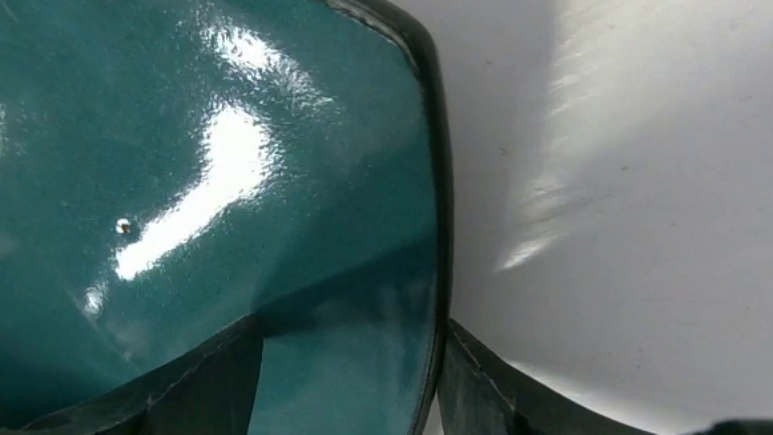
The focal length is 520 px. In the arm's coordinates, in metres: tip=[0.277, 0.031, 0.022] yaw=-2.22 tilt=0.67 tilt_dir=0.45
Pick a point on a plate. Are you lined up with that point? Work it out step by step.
Plate: at (169, 146)
Spot straight below the gripper: (347, 328)
Gap right in the picture ~ -0.040 m
Gap up in the picture ~ 0.051 m
Picture right, in the arm's axes = (cos(yaw), sin(yaw)) = (cos(-2.22), sin(-2.22)) = (-0.605, -0.797)
Picture up, in the arm's axes = (-sin(yaw), cos(yaw)) = (0.797, -0.605)
Move = gap right * picture right + gap up * picture up = -0.040 * (-0.605, -0.797) + 0.051 * (0.797, -0.605) = (0.065, 0.001) m
New position = tip + move = (0.277, 0.031) + (0.065, 0.001) = (0.342, 0.032) m
Length of the move = sqrt(0.065**2 + 0.001**2) = 0.065 m
Lined up (within 0.02 m)? 0.065 >= 0.02, so no
